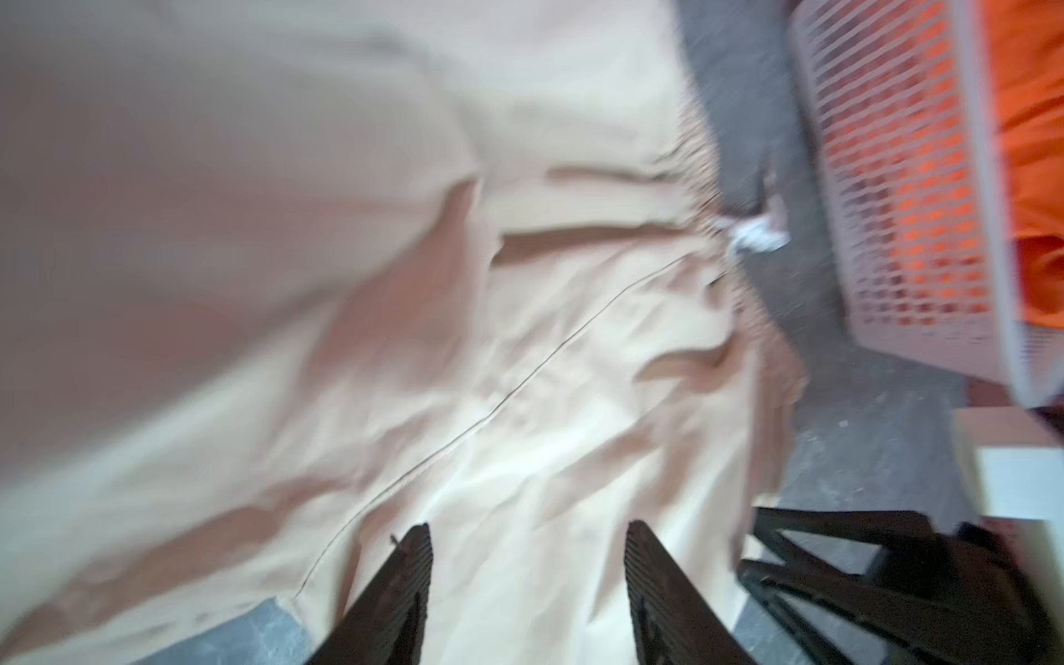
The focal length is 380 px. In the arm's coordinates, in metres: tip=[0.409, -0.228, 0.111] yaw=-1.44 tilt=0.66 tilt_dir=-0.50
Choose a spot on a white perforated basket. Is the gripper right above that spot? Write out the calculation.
White perforated basket: at (898, 201)
Spot straight below the gripper: (439, 452)
Offset right in the picture ≈ 0.320 m
Offset up in the picture ≈ 0.149 m
Picture right, in the arm's axes = (cos(yaw), sin(yaw)) = (cos(-1.44), sin(-1.44)) = (0.130, -0.991)
Picture up, in the arm's axes = (-sin(yaw), cos(yaw)) = (0.991, 0.130)
Move = offset right × picture right + offset up × picture up = 0.320 × (0.130, -0.991) + 0.149 × (0.991, 0.130) = (0.189, -0.298) m
Goal = tip + move = (0.409, -0.228) + (0.189, -0.298) = (0.598, -0.526) m
Distance to move = √(0.189² + (-0.298)²) = 0.353 m
Lined up (within 0.02 m)? 0.353 ≥ 0.02, so no
